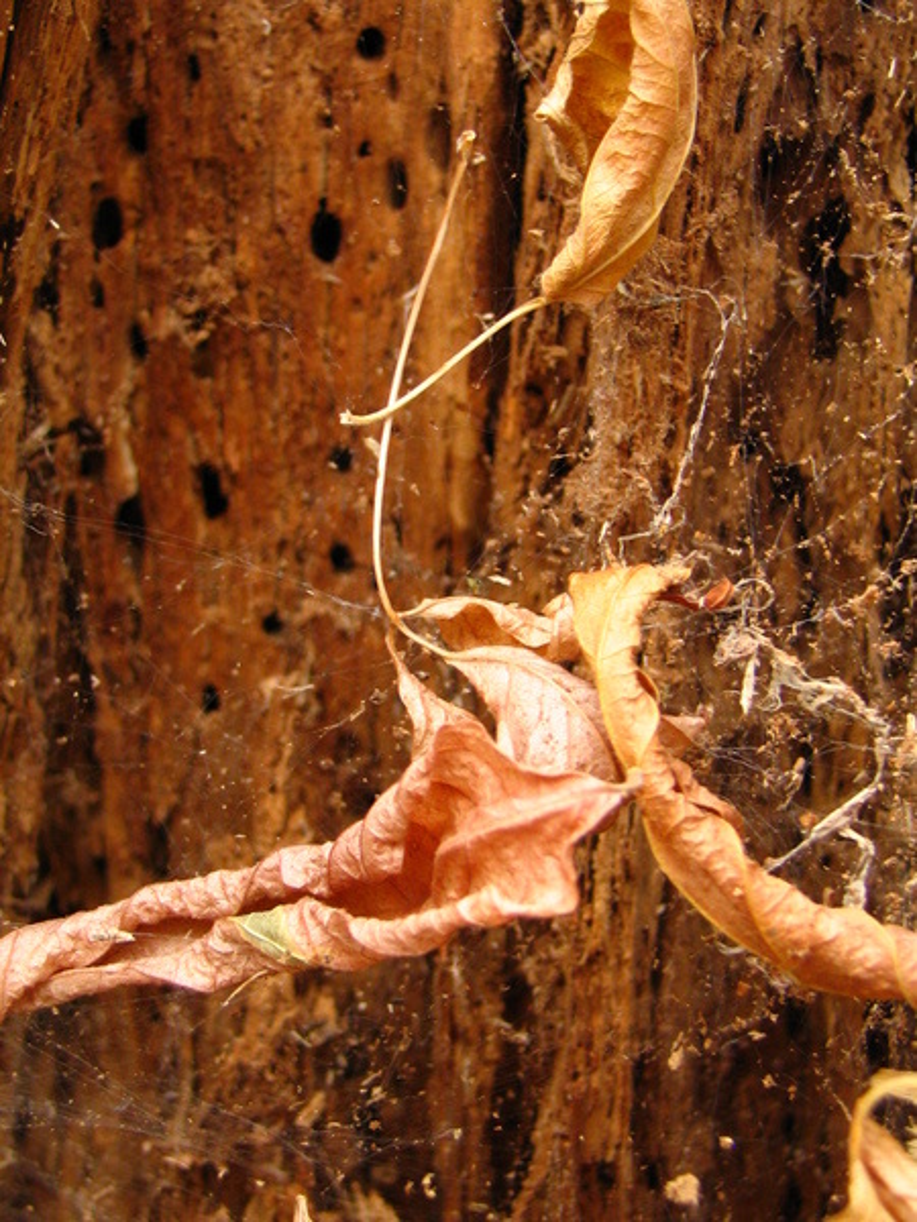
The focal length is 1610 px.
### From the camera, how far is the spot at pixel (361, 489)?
8.3 in

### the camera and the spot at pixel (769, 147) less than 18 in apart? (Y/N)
Y

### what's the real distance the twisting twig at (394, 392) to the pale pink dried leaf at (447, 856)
2.3 in

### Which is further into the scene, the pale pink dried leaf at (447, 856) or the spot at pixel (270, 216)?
The spot at pixel (270, 216)

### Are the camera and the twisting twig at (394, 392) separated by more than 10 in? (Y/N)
N

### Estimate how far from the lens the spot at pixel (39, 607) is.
8.5 in

